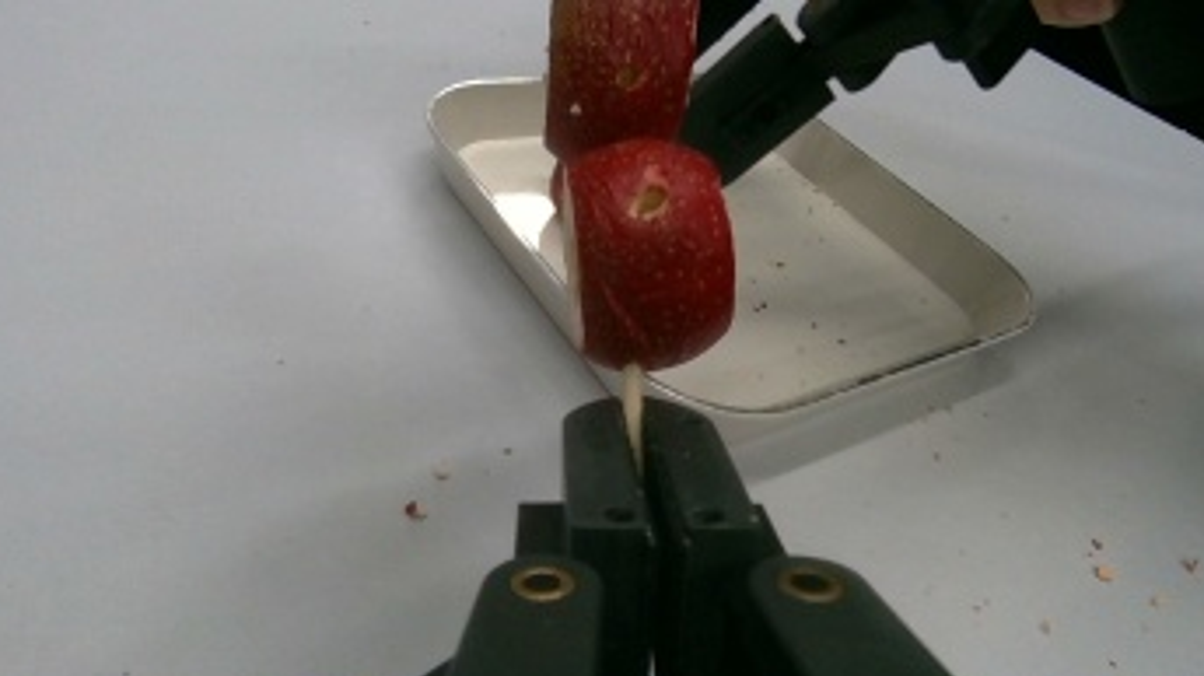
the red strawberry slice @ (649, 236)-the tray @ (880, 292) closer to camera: red strawberry slice
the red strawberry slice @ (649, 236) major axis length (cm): 2.7
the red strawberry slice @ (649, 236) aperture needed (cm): 1.9
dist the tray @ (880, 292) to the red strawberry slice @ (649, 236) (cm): 17.7
